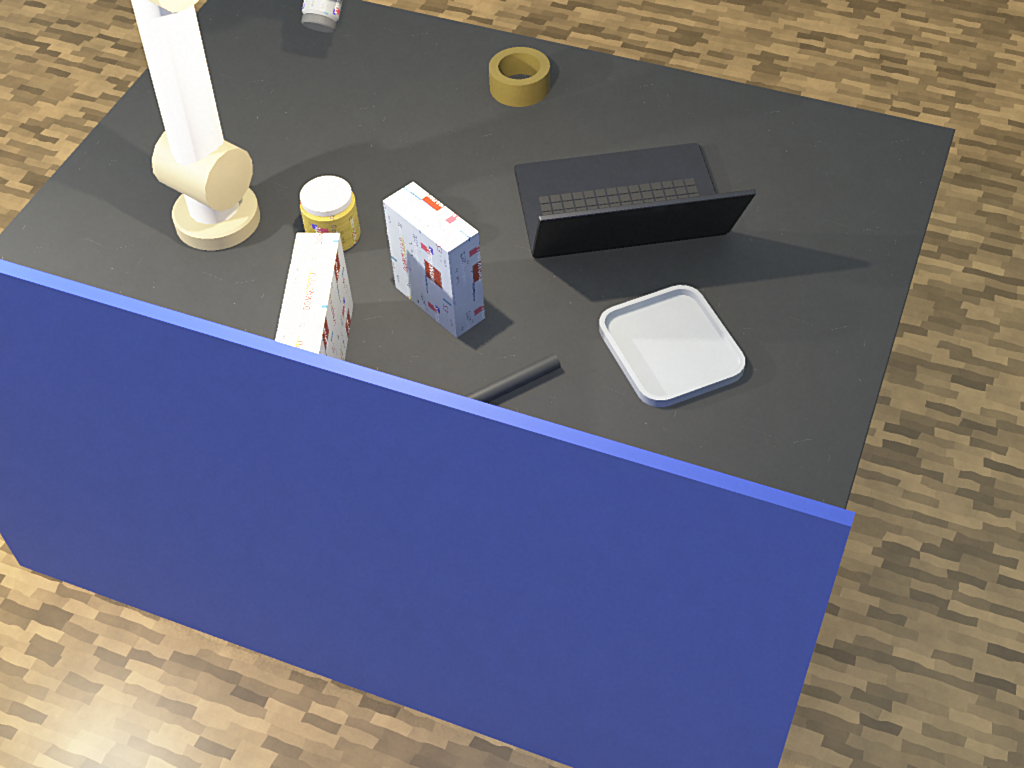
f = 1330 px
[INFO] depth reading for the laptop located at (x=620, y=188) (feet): 7.3
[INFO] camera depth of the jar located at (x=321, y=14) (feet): 7.1
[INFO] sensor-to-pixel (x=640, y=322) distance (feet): 6.7
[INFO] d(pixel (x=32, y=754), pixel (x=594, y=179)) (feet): 4.6
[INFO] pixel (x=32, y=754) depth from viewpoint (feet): 7.6
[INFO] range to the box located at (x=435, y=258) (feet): 6.4
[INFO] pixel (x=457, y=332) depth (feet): 6.7
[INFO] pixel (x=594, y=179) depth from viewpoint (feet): 7.4
